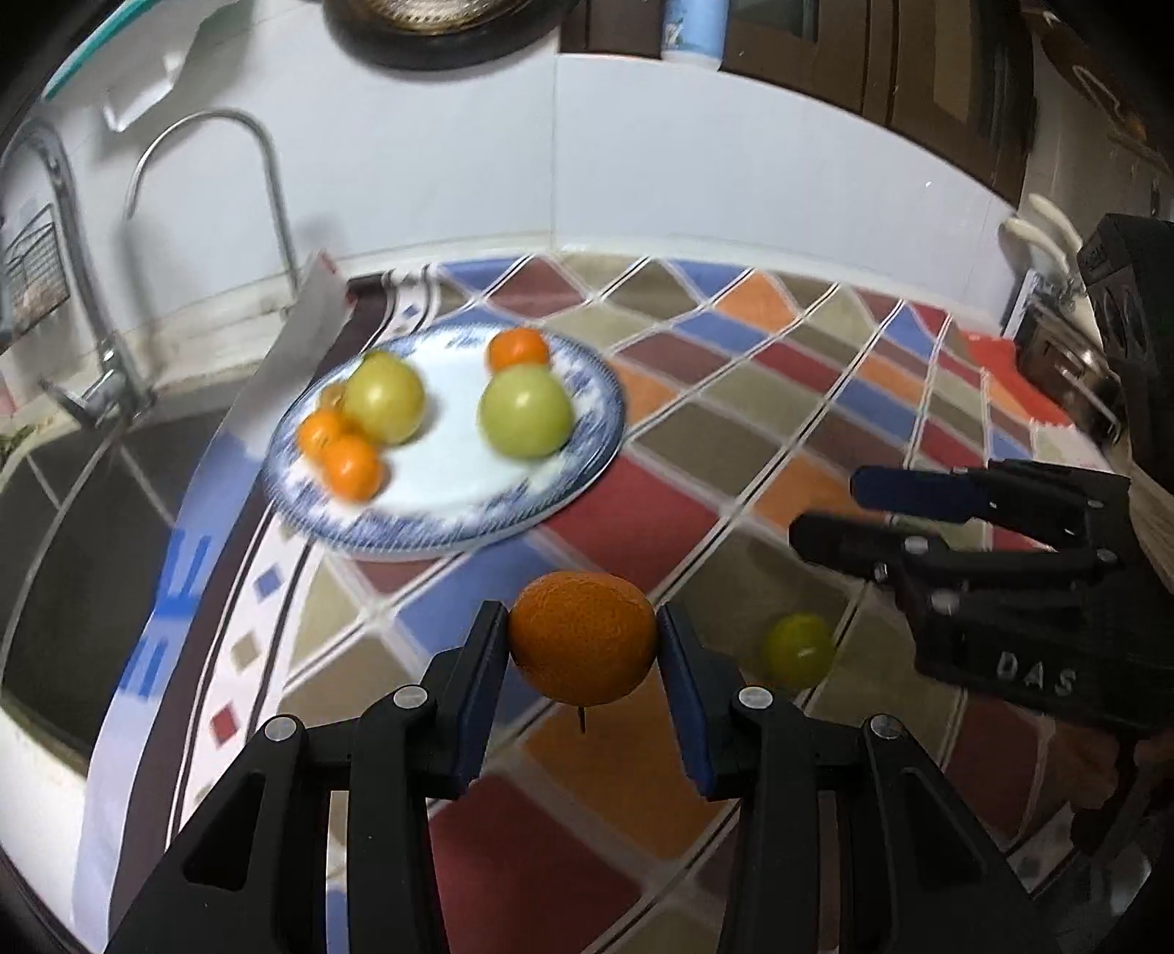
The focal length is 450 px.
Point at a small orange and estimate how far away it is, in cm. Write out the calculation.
Location: (519, 346)
Opposite edges: (486, 353), (546, 344)
Size in pixels = √((546 - 486)² + (353 - 344)²) = 61 px
Actual size ≈ 3.7 cm
Depth = focal length × actual size / size in pixels = 450 × 3.7 / 61 = 27.3 cm
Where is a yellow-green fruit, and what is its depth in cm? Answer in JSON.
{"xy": [385, 398], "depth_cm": 20.7}
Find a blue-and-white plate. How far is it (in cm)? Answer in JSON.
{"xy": [454, 494], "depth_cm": 20.8}
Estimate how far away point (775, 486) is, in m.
0.22
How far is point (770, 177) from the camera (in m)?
0.33
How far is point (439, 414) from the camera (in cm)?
25.3
